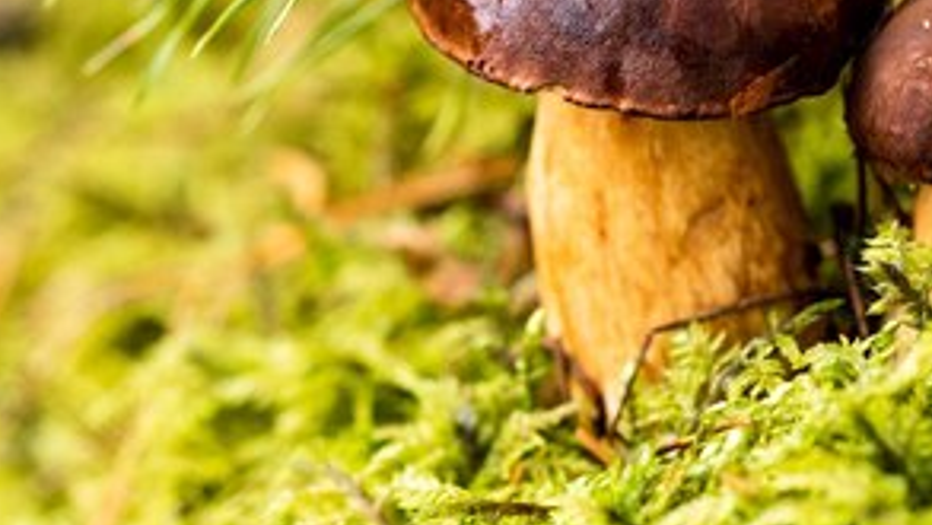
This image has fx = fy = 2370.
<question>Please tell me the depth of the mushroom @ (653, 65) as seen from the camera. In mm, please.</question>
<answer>About 259 mm</answer>
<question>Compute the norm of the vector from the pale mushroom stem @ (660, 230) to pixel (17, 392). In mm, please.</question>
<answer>About 119 mm</answer>
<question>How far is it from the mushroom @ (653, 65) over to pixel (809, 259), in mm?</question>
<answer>About 47 mm</answer>
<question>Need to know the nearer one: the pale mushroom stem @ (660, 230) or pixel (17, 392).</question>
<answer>The pale mushroom stem @ (660, 230)</answer>
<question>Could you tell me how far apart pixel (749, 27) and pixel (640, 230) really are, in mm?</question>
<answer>About 39 mm</answer>
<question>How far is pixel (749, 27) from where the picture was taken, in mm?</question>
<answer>About 259 mm</answer>
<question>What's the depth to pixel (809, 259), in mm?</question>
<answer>About 292 mm</answer>
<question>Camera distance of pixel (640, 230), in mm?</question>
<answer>About 287 mm</answer>
